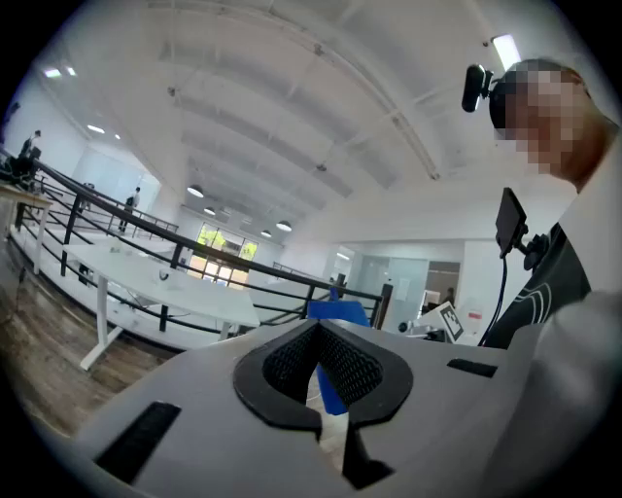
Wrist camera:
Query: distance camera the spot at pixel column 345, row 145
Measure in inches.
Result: about 102.8 in
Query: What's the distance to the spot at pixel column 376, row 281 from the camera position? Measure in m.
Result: about 4.927 m
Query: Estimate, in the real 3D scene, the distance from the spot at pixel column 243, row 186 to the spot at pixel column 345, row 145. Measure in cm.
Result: about 431.6 cm
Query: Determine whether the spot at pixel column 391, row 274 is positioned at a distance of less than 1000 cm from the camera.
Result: yes
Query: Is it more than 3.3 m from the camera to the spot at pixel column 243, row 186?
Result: yes
